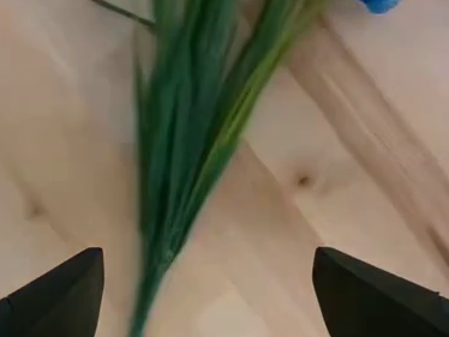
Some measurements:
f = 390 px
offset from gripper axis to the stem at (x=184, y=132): left: 9 millimeters, up: 27 millimeters
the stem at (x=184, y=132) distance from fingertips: 67 millimeters
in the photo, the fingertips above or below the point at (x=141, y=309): above
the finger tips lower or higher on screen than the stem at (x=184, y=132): lower
